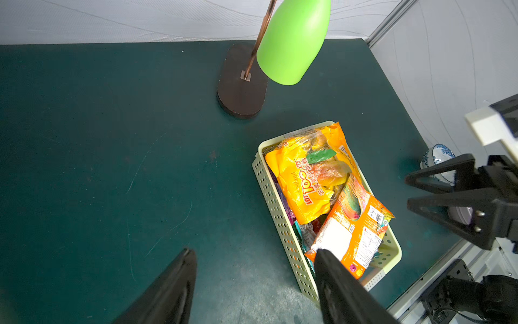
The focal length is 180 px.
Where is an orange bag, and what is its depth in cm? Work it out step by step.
Location: (351, 233)
Endpoints: (328, 215), (379, 244)
Size in pixels = sqrt((379 - 328)^2 + (244 - 215)^2) = 59 px
True size: about 10.0 cm
Depth = focal length * true size / size in pixels = 180 * 10.0 / 59 = 30.5 cm
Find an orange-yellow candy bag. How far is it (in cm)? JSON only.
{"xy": [310, 162], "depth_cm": 32.4}
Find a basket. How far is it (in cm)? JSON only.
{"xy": [385, 259], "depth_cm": 35.4}
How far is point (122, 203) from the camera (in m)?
0.31
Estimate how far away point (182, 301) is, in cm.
8.2
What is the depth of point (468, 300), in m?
0.40
